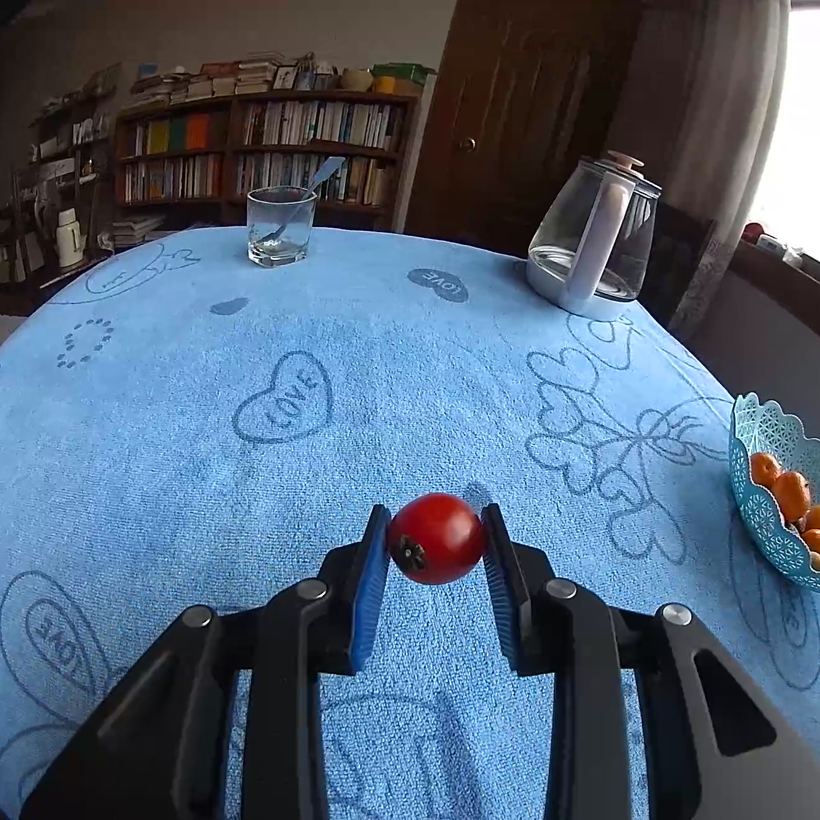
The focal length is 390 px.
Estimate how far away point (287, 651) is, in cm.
5.7
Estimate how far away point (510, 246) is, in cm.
176.7
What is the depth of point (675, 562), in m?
0.19
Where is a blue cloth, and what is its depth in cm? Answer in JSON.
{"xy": [199, 419], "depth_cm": 19.1}
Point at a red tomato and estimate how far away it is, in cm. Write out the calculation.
Position in the image: (434, 536)
Edge pixels: (397, 565), (474, 513)
Apparent span = √((474 - 397)² + (565 - 513)²) = 93 px
Actual span ≈ 2.7 cm
Distance from the camera = focal length · actual span / apparent span = 390 · 2.7 / 93 = 11.3 cm
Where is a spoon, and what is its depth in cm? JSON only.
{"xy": [332, 163], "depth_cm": 29.3}
